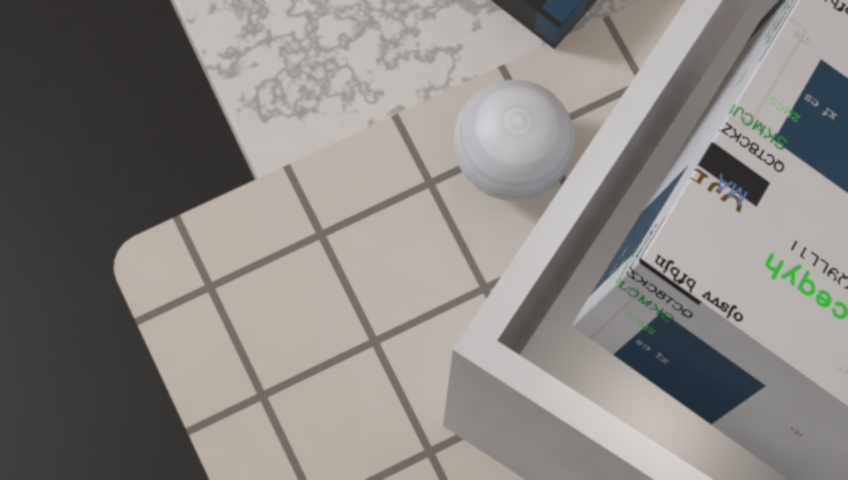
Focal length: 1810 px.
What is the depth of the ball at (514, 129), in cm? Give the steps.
True span ≈ 5.5 cm
Opposite edges: (514, 80), (514, 200)
Span in pixels = 200 - 80 = 120 px
Depth = focal length · true span / span in pixels = 1810 · 5.5 / 120 = 83.0 cm
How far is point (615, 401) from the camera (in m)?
0.84
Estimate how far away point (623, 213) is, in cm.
86.6
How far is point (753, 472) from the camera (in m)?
0.83
